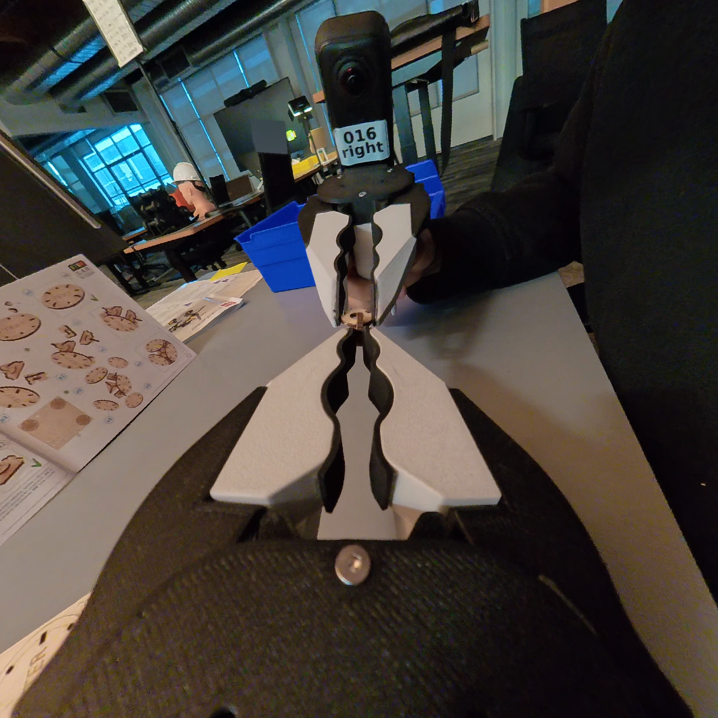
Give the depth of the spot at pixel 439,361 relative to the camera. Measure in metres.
I'd estimate 0.263 metres.
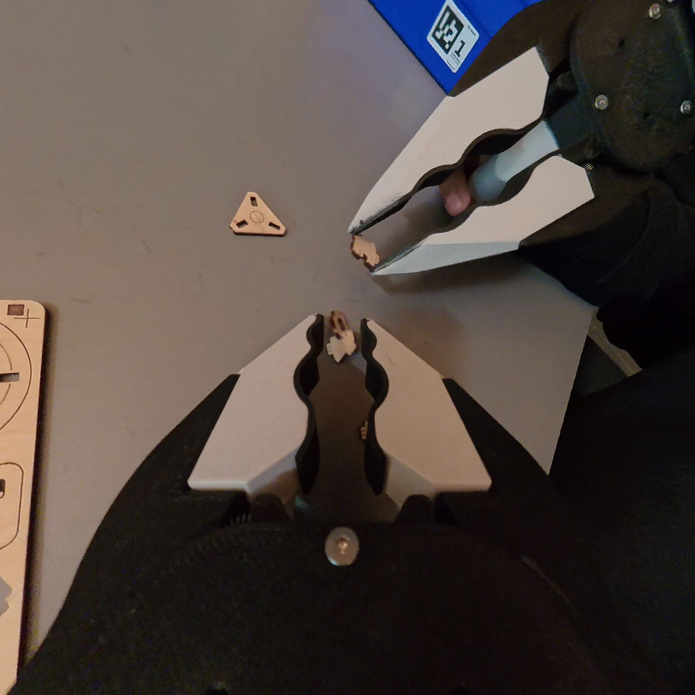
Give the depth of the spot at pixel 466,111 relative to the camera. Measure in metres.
I'd estimate 0.117 metres.
